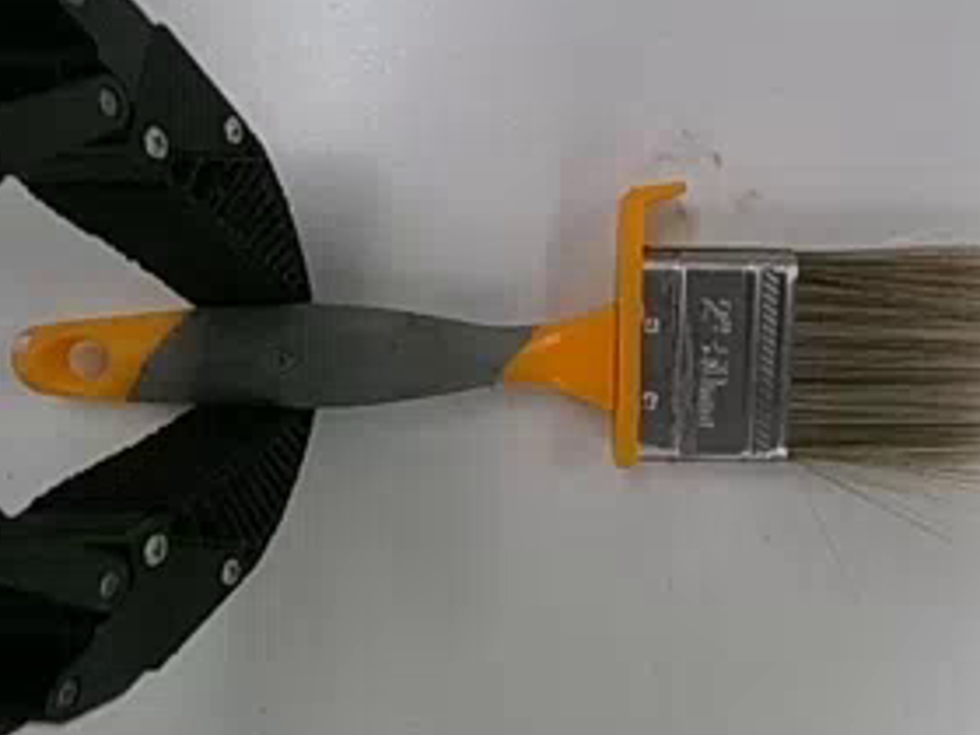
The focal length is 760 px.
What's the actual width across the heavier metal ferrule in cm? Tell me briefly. The span of the heavier metal ferrule from edge to edge is 3.2 cm.
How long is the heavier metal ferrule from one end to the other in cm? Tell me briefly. Measured along its longest side, the heavier metal ferrule is about 4.7 cm.
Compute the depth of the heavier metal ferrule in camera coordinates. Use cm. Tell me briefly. From the viewpoint of this photo, the heavier metal ferrule is 17.0 cm away.
